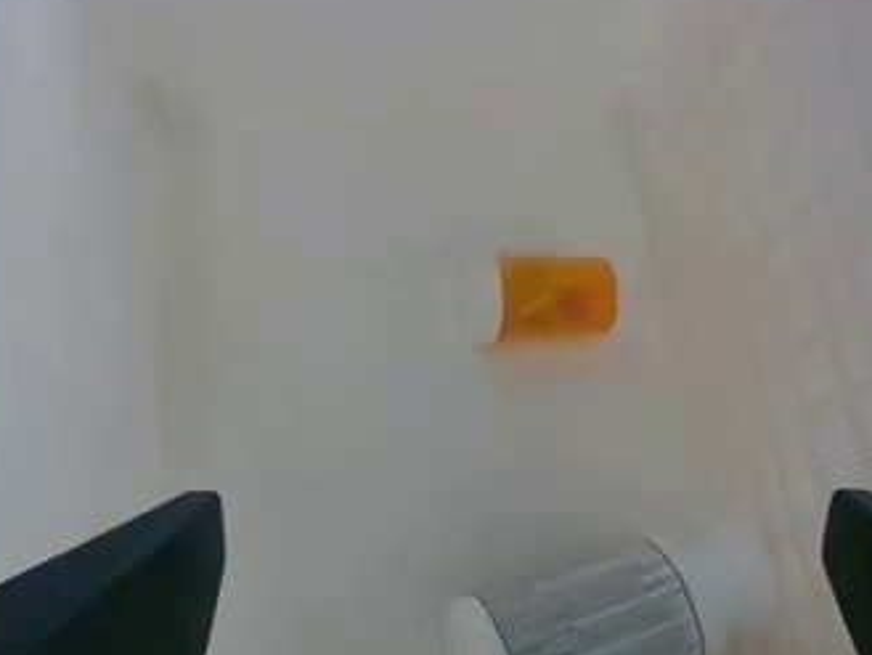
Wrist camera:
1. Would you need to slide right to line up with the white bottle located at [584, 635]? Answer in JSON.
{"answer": true}
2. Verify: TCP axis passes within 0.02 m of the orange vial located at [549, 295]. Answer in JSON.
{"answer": false}
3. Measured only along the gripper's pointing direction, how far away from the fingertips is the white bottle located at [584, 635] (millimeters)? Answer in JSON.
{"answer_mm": 171}
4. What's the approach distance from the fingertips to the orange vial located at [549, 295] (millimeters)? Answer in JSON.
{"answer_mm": 304}
